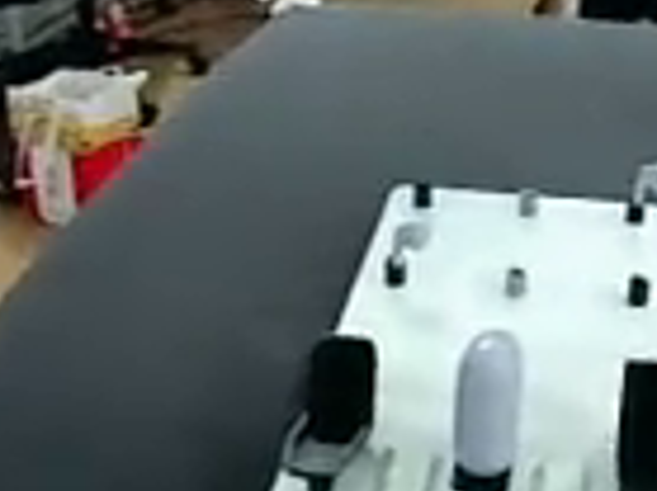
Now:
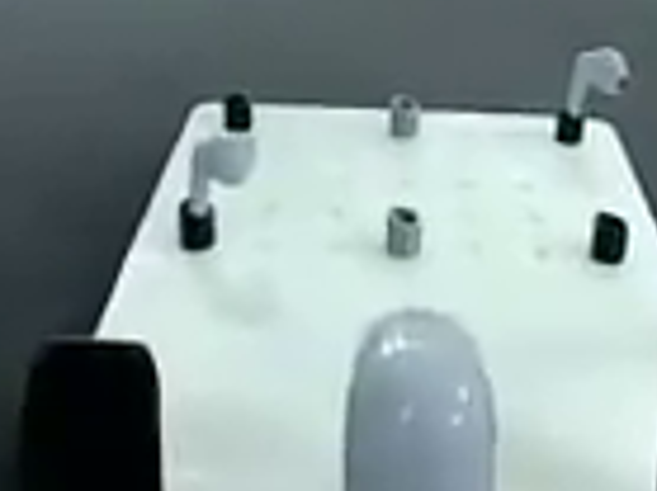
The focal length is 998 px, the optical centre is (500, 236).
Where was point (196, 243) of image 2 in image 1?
[394, 282]
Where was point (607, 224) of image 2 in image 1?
[637, 283]
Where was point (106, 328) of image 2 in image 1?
[344, 329]
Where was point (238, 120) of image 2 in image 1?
[422, 200]
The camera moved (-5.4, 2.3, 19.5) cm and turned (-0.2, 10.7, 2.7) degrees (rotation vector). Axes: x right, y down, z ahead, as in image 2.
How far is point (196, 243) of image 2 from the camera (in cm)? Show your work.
In image 1: (394, 282)
Lens distortion: too large to triangulate
Depth ≈ 27.7 cm
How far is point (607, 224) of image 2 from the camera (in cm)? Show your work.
In image 1: (637, 283)
Lens distortion: small
Without the rotation = (637, 283) rotated by (0.2, -10.7, -2.7) degrees = (452, 277)
Parallax in x = 452 - 607 = -155 px
Pixels from centre = 452 - 500 = -48 px
Depth = (focal length × move right - pixels from centre × move ahead) / parallax = (998 × (-5.4) - (-48) × 19.5) / (-155) = (-5389.2 - (-936)) / (-155) = -4453.2 / (-155) = 28.7 cm
